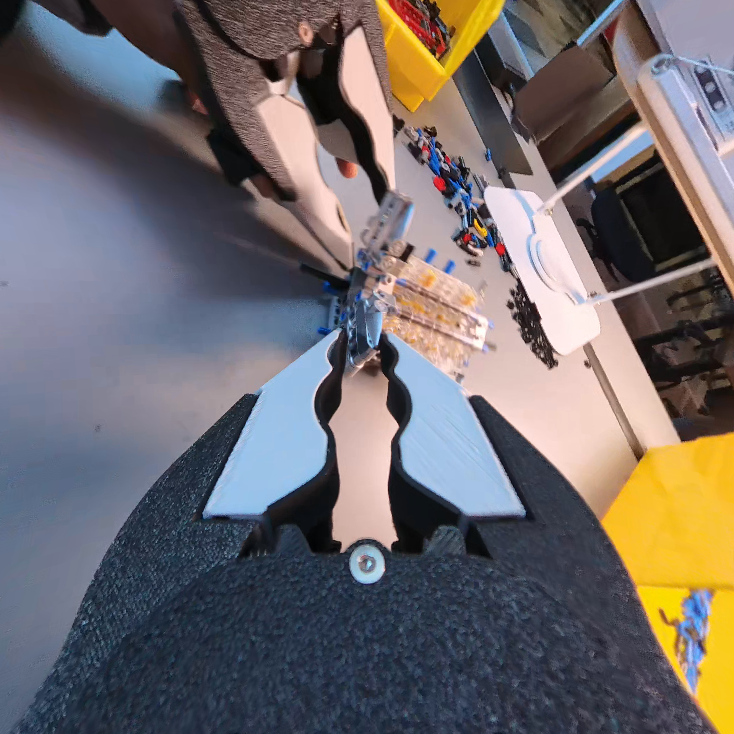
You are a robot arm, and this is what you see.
**I'm checking: point (694, 235) further than 100cm from the camera?**
yes

**How much is the distance from point (694, 235) to point (188, 163), in cm? Roughly is fine. Digits only.**
243

**camera to point (692, 597) distance pls
Give it in cm. Roughly is fine. Digits only.**
35

**For this image, determine the depth of point (159, 246). Give it in cm. Roughly is fine. Digits only.**
17

**Checking: how far is point (293, 103) from my camera right now, in cm? Roughly is fine. Digits only.**
14

**depth check: point (579, 113) beyond point (188, 163)?**
yes

**Depth reading at point (156, 41), in cm? Roughly is fine. Digits only.**
15

